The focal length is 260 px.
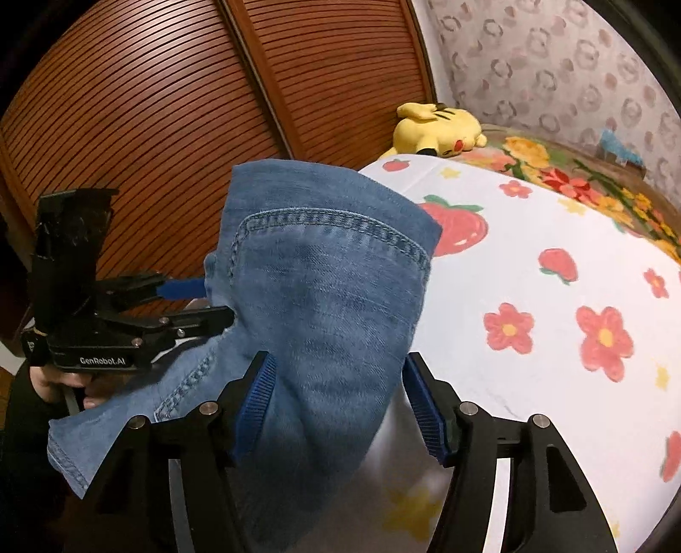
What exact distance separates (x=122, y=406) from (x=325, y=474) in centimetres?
12.8

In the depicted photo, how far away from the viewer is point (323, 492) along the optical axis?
0.10 m

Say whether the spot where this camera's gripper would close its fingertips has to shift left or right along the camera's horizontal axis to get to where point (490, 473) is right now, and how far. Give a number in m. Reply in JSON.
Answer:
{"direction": "right", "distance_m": 0.038}

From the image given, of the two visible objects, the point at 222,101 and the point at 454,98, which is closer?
the point at 222,101

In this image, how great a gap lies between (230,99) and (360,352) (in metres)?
0.63

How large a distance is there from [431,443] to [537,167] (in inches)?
41.63

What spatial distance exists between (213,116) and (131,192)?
0.800 ft

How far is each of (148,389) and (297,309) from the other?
10.4 centimetres

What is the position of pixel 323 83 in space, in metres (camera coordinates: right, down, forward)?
(-0.033, -0.562, 0.547)

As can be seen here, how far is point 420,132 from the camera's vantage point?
0.71 m

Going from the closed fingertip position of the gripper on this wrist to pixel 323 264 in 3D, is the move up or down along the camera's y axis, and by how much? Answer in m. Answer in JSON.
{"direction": "up", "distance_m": 0.048}

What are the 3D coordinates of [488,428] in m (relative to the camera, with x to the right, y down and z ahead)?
(0.045, 0.041, 0.061)

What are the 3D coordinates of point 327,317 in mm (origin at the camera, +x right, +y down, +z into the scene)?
(-3, 10, 107)

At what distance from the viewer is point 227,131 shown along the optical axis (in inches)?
19.09

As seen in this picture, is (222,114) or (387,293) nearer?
(387,293)

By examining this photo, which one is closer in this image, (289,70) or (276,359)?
(276,359)

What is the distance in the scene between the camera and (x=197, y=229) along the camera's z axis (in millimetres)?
551

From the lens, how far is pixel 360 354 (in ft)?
0.34

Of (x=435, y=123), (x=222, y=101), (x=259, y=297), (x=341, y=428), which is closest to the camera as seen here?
(x=341, y=428)

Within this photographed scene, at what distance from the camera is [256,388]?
8.9 centimetres

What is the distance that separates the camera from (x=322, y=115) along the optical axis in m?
0.60

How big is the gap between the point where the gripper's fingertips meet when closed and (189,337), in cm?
8.6

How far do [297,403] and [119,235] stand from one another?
0.58m

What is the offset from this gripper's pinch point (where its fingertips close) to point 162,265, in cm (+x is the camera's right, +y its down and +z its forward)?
(-40.9, -9.9, 39.3)

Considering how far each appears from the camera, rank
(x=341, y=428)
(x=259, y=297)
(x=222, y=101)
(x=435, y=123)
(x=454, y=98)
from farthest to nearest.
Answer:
(x=454, y=98)
(x=435, y=123)
(x=222, y=101)
(x=259, y=297)
(x=341, y=428)

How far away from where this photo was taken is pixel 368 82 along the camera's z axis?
0.62m

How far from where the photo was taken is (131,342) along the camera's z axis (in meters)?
0.11
